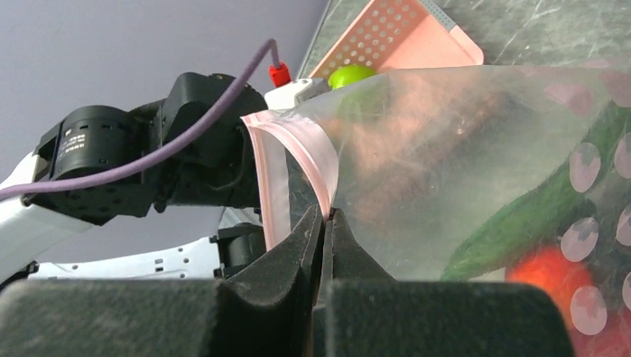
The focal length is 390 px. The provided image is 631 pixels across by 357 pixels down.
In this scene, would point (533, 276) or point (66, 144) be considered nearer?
point (533, 276)

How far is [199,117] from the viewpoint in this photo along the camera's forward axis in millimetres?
282

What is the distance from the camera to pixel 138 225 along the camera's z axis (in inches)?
28.90

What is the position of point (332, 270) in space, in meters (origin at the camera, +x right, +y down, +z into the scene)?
(0.004, 0.020, 0.085)

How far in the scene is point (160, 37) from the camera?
2.111 ft

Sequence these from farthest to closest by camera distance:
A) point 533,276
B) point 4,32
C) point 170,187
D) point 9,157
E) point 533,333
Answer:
point 9,157, point 4,32, point 170,187, point 533,276, point 533,333

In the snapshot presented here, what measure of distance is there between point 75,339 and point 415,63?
537 mm

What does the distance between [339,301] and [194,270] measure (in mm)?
466

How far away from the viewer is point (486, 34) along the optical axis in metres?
0.449

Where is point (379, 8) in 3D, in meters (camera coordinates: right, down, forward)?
(0.084, -0.222, 0.499)

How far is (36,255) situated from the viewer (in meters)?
0.342

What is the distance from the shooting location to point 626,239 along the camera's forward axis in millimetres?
249

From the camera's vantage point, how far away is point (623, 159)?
0.252 m

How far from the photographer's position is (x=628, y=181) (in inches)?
10.01

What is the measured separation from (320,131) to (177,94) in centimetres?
17.4

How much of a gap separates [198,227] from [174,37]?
361 mm

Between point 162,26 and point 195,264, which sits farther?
point 162,26

